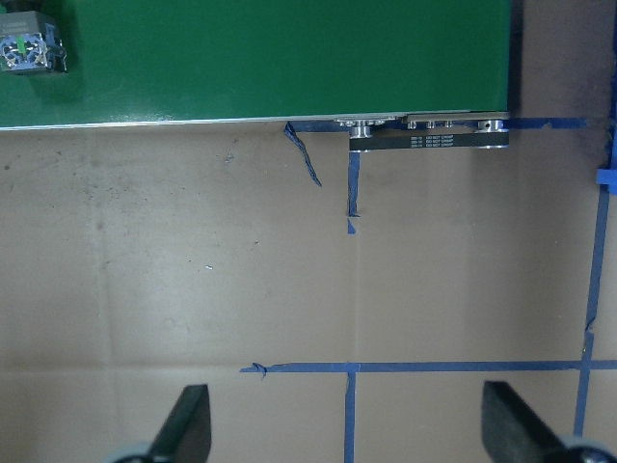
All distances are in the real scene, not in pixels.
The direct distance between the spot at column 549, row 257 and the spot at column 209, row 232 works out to 13.1 inches.
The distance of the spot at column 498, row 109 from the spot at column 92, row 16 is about 12.5 inches.
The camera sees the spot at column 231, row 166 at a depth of 16.7 inches.
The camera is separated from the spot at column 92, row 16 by 13.3 inches.
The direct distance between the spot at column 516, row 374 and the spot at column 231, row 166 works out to 14.0 inches.
